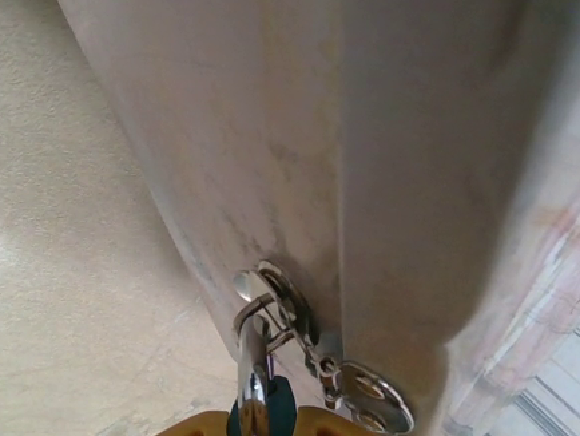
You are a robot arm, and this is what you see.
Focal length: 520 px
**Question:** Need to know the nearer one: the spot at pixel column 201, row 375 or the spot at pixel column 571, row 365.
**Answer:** The spot at pixel column 201, row 375

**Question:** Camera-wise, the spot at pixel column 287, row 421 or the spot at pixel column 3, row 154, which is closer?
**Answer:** The spot at pixel column 287, row 421

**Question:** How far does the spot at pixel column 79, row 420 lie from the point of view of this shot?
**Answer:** About 21.3 cm

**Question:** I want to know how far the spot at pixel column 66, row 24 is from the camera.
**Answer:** About 11.7 cm

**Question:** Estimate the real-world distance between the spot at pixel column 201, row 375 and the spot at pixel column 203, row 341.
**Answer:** About 2.7 cm

